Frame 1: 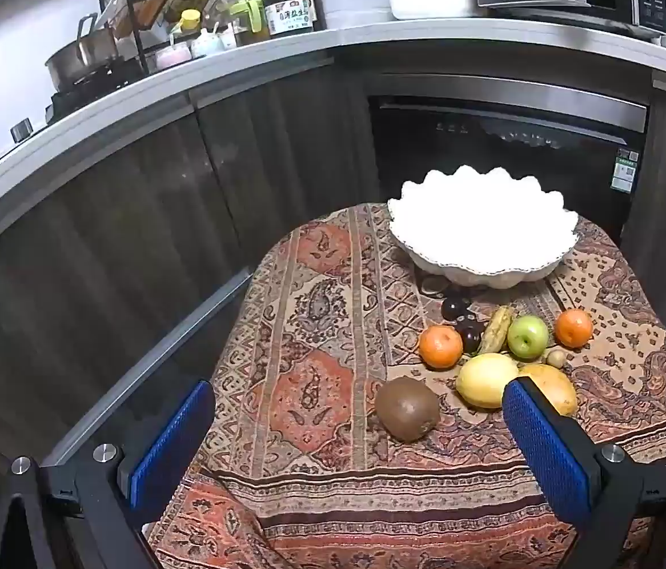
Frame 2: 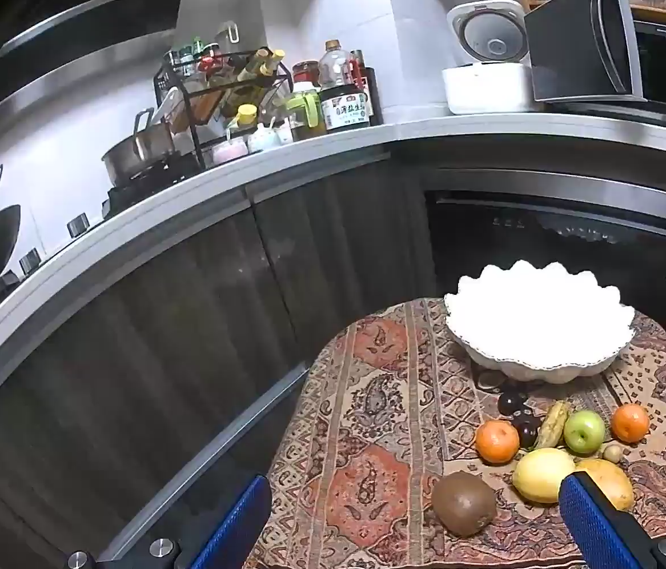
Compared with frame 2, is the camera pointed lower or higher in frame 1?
lower
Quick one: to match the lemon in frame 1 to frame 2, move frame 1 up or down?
down
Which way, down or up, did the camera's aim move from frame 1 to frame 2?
up
